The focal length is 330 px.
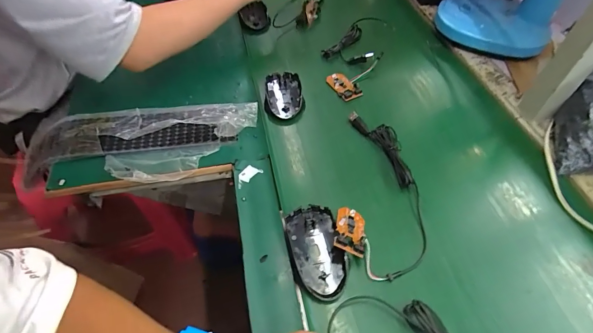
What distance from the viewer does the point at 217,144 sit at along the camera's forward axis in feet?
1.602

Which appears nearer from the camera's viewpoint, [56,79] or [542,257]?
[542,257]

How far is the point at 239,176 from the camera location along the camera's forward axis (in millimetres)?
453

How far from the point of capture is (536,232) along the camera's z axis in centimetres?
41.3

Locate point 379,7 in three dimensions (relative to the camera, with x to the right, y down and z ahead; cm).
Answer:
(28.9, -55.6, 117.4)

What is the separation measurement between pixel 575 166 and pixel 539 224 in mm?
122

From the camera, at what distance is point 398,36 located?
2.582ft

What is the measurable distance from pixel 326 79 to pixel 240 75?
0.502ft

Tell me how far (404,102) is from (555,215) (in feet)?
1.029

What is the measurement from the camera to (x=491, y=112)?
0.576 metres

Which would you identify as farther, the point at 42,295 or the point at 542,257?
the point at 542,257

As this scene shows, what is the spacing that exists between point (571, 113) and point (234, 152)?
0.496 m

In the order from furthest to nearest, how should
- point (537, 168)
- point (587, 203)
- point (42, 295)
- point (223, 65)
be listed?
1. point (223, 65)
2. point (537, 168)
3. point (587, 203)
4. point (42, 295)

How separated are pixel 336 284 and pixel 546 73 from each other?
434 millimetres

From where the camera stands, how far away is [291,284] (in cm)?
37.2

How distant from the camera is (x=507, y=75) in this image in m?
0.613

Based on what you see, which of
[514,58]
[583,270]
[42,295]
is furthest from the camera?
[514,58]

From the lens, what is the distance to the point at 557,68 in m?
0.471

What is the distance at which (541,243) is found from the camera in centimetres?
40.3

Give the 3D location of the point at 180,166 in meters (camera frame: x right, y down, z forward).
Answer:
(-0.160, 0.000, 0.461)

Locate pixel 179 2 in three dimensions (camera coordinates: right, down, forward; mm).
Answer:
(-189, -263, 539)

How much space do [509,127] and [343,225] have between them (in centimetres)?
35.7

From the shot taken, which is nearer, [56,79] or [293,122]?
[293,122]
